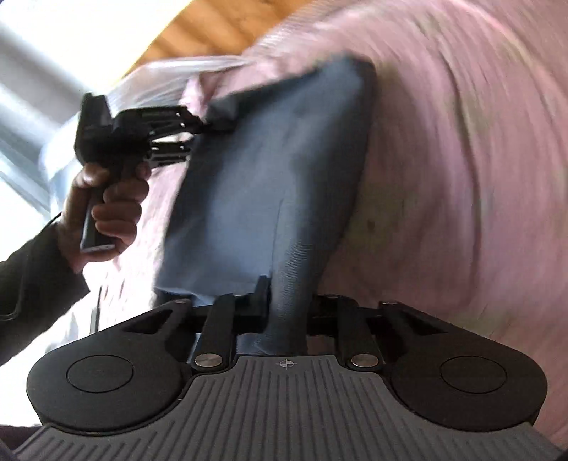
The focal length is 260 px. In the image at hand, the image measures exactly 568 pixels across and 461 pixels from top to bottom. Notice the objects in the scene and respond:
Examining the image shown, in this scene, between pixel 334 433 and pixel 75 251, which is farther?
pixel 75 251

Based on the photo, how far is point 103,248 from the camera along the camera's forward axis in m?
0.23

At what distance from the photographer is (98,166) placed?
213 millimetres

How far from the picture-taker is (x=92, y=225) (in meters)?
0.22

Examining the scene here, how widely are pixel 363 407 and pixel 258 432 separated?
0.069 feet

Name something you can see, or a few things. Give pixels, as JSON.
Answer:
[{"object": "dark sleeve", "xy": [32, 283]}]

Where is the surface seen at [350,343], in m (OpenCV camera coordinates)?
(0.016, 0.027, 0.066)

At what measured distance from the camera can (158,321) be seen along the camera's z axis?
7.6 centimetres

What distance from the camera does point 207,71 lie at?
0.53m

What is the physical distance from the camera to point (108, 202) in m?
0.22

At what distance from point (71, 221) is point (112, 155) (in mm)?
88

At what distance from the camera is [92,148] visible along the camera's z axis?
0.677ft

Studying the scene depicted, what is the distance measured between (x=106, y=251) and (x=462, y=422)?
0.31 m

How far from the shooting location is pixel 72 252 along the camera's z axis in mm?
226

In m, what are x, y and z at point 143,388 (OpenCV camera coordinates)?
(-0.033, 0.033, 0.047)

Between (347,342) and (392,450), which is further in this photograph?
(347,342)

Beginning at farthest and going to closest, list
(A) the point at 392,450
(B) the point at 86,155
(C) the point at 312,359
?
(B) the point at 86,155
(C) the point at 312,359
(A) the point at 392,450

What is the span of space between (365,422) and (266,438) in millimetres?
19
